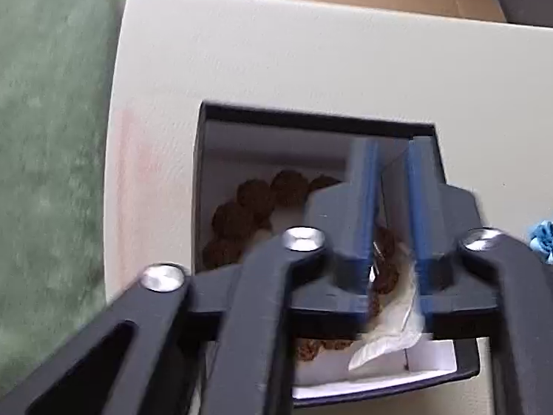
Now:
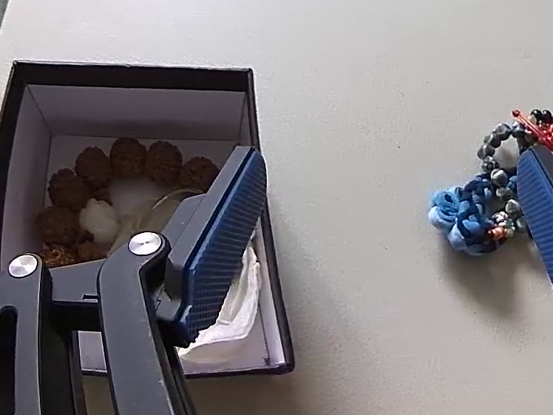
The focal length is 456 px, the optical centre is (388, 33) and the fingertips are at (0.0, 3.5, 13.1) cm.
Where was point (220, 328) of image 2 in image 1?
[388, 340]
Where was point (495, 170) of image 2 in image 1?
out of view
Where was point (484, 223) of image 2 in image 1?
out of view
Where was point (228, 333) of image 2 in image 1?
[398, 345]
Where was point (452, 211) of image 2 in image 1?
[548, 243]
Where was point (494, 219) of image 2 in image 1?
out of view
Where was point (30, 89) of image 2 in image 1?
[206, 124]
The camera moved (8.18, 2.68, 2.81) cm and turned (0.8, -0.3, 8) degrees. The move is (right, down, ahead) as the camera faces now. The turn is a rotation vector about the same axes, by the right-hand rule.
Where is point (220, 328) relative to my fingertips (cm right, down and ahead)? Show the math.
Match in image 1: (388, 340)
Lens distortion: too large to triangulate
Depth ~ 13.2 cm
Right of the camera ~ -6.1 cm
Down from the camera ~ 10.7 cm
From the fingertips = (right, down, depth) - fingertips = (-6.1, 10.7, 13.2) - (0.0, 3.5, 13.1) = (-6.1, 7.2, 0.1) cm
Is that point where the fingertips would close? no
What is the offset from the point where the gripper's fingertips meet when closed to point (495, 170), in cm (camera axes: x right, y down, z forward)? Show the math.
Match in image 1: out of view, so can't triangulate
Depth ~ 23.4 cm
Right of the camera ~ 5.8 cm
Down from the camera ~ 7.4 cm
From the fingertips = (right, down, depth) - fingertips = (5.8, 7.4, 23.4) - (0.0, 3.5, 13.1) = (5.8, 3.9, 10.3) cm
Is that point where the fingertips would close? no
